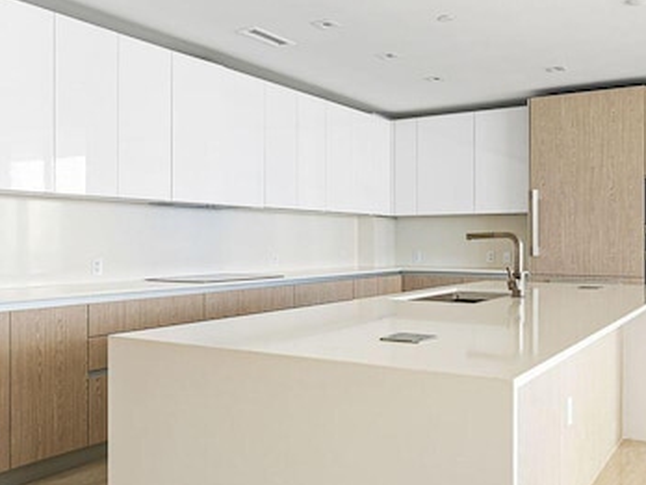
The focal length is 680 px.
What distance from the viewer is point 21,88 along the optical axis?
10.7 ft

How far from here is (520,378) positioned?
1248mm

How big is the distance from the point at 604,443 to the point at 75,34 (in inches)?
130

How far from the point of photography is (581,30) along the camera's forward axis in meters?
3.80

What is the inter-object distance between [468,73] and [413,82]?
48 centimetres

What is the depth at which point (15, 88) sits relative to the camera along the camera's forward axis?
325cm

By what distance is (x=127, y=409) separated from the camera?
179cm

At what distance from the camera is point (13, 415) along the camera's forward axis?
305cm

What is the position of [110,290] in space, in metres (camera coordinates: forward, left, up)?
(3.45, 1.03, -0.24)

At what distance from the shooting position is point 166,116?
3.97 m

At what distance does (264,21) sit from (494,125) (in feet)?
8.58

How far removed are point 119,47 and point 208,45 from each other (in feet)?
2.35

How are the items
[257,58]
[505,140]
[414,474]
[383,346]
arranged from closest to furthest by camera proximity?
[414,474] < [383,346] < [257,58] < [505,140]

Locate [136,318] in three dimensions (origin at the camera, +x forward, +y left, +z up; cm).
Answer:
(350, 92, -38)

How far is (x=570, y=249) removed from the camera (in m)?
5.09

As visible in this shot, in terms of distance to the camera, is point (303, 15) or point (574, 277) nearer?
point (303, 15)

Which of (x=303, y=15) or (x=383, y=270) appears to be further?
(x=383, y=270)

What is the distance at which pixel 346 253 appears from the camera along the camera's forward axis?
6.25 metres

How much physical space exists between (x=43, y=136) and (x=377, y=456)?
2.60 meters

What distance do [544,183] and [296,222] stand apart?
202 cm

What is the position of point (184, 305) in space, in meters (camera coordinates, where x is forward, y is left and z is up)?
(3.74, 0.73, -0.34)

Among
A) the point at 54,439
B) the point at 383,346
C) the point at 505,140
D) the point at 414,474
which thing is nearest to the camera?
the point at 414,474

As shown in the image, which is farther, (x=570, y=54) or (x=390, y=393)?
(x=570, y=54)
